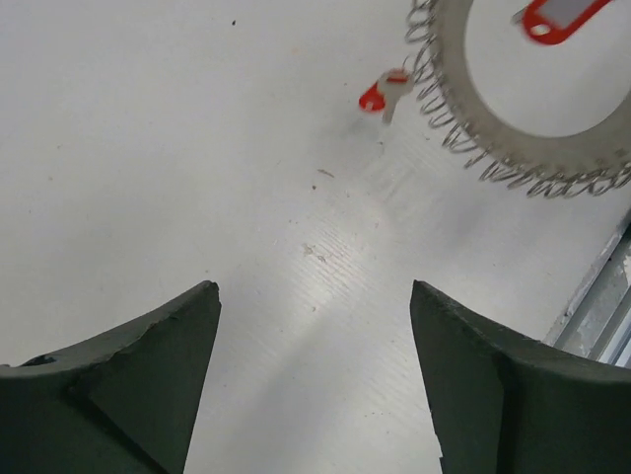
the silver key located at (395, 84) left or right of hand = right
forward gripper travel left to the silver key located at (395, 84) (cm) = 18.4
